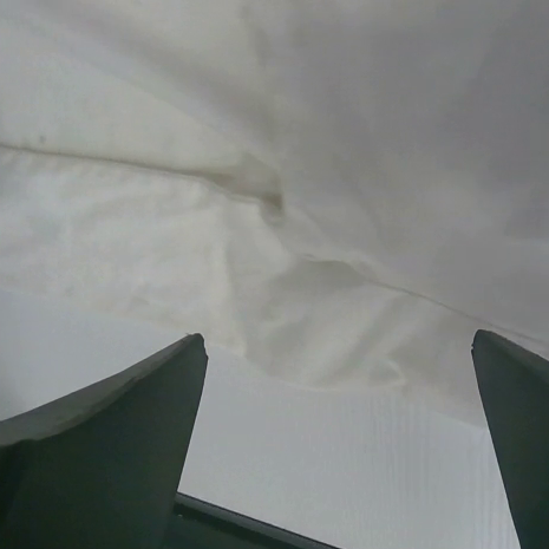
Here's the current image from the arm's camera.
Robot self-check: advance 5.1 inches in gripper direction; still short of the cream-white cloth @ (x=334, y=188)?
no

